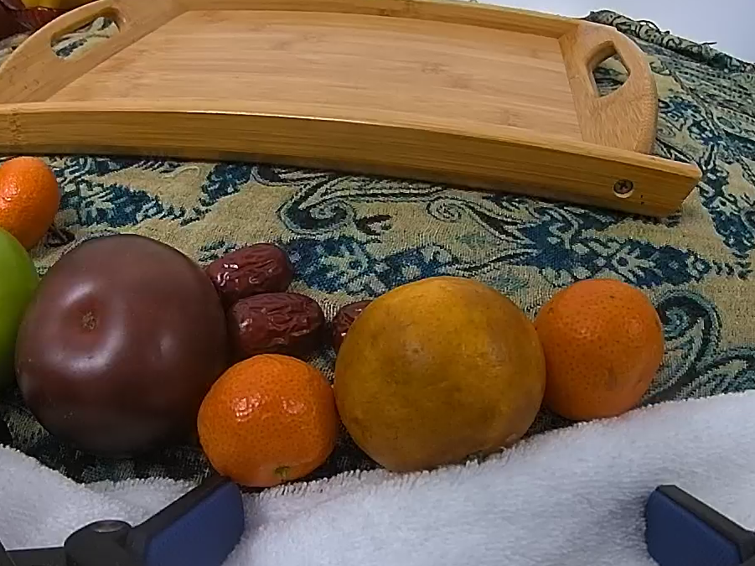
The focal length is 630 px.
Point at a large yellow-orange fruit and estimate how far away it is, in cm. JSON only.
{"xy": [439, 371], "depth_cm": 13.9}
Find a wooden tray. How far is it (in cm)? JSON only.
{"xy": [472, 96], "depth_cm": 31.6}
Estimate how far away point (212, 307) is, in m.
0.167
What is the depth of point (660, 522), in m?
0.133
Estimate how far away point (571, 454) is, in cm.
14.9
